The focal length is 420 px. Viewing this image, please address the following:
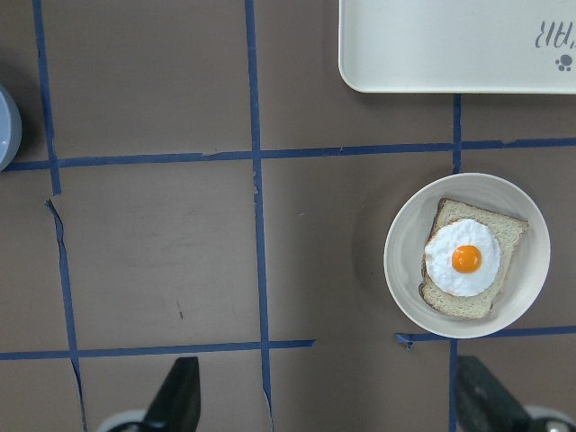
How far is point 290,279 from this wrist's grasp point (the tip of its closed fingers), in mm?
360

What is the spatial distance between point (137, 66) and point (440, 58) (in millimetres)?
354

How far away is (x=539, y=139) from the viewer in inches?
19.75

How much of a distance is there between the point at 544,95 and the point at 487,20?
0.113m

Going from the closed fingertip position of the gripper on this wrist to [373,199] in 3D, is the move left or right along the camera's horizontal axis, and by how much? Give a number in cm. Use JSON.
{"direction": "right", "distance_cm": 8.7}

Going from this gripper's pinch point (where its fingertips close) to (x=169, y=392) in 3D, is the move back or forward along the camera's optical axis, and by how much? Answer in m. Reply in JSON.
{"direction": "back", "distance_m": 0.039}

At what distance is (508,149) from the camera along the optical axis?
19.79 inches

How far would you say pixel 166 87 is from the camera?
1.600 feet

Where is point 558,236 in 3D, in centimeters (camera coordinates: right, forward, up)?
(33.2, 51.7, -2.6)

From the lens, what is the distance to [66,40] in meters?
0.479

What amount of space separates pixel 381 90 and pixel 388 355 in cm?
32.9

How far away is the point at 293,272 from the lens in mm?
518

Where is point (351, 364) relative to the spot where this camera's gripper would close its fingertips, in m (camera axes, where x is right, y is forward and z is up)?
(0.064, 0.374, -0.134)

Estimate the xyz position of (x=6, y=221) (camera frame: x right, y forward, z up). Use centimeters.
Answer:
(-34.7, 50.4, -0.8)

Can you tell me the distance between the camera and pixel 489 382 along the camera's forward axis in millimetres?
124

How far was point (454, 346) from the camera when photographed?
533mm

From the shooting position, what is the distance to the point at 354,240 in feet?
1.687

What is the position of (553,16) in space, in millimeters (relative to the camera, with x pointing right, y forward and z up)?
(304, 482, 232)

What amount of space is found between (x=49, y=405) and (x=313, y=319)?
35.9 centimetres

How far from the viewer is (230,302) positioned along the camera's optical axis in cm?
52.2

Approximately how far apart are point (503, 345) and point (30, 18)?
0.698m

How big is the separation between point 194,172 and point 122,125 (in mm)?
100
